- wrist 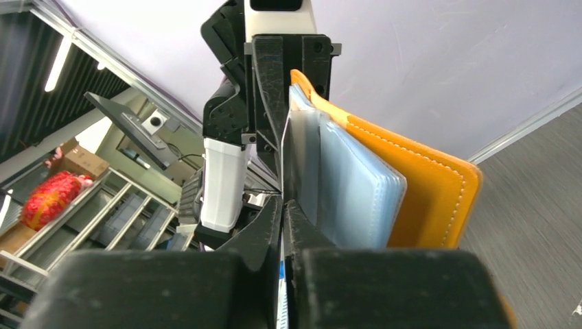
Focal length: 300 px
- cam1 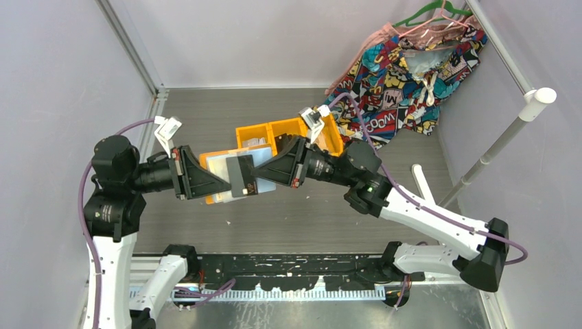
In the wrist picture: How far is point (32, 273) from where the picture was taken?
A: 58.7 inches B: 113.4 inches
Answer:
B
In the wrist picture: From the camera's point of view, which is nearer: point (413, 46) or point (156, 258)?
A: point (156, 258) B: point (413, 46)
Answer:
A
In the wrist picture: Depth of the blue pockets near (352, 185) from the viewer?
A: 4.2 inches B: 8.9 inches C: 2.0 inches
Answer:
A
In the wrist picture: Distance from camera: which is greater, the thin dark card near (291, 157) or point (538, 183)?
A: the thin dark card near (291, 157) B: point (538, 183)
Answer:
B
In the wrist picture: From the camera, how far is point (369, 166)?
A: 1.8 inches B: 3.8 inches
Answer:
B
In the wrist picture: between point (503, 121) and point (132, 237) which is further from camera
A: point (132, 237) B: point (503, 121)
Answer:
A
